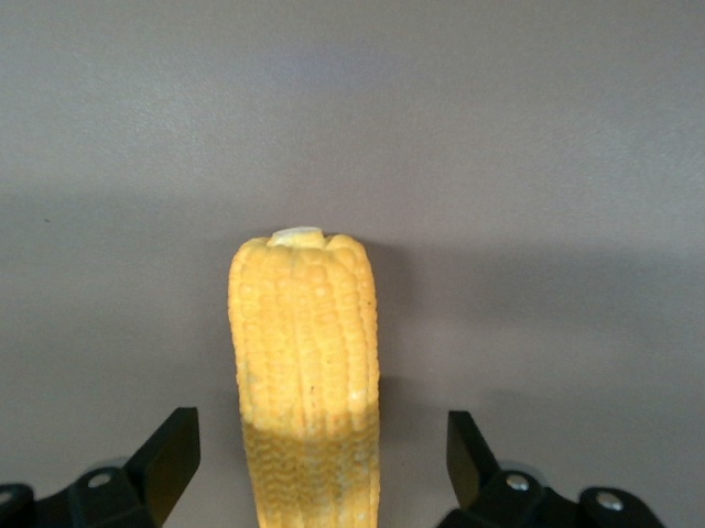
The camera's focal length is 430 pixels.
Q1. Estimate the distance between the camera and pixel (561, 287). In cm, please. Return JSON.
A1. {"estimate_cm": 16.8}

Q2. Quick check: how far is pixel (561, 287) from pixel (42, 503) (cm)? Return JSON.
A2. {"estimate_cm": 17.8}

Q3. Depth estimate for pixel (42, 503), please. In cm, please. Return JSON.
A3. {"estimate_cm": 10.4}

Q4. What's the depth to pixel (220, 145) (cm)? Return JSON.
A4. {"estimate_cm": 16.7}

Q5. Pixel (91, 161) — depth (cm)? Return JSON.
A5. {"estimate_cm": 17.1}

Q6. From the camera, how far is pixel (360, 222) (cm)? Return JSON.
A6. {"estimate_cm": 16.9}

Q7. the depth at pixel (284, 174) (cm)? Return JSON.
A7. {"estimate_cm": 16.7}

Q8. What is the true 3D distance from pixel (220, 145) to pixel (404, 394) (cm)? Return JSON.
A8. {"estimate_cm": 12.6}

